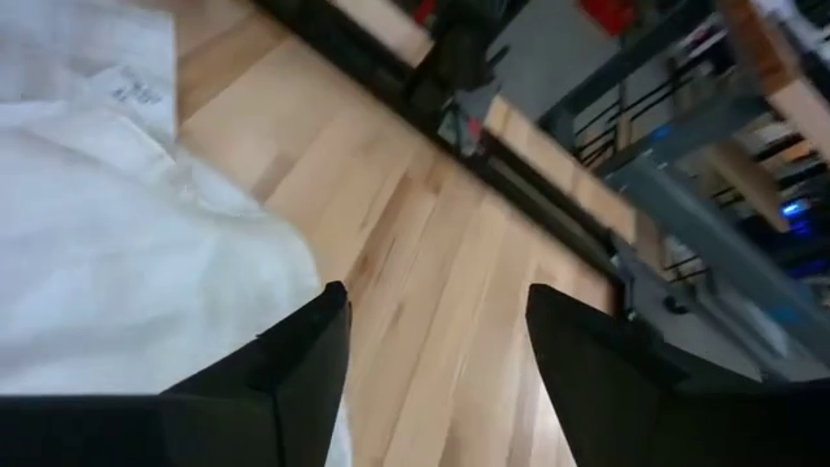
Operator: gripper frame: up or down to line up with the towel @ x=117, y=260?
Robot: The gripper should go down.
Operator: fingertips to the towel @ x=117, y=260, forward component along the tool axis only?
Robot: I'd say 16.1 centimetres.
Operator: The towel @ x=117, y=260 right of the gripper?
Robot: No
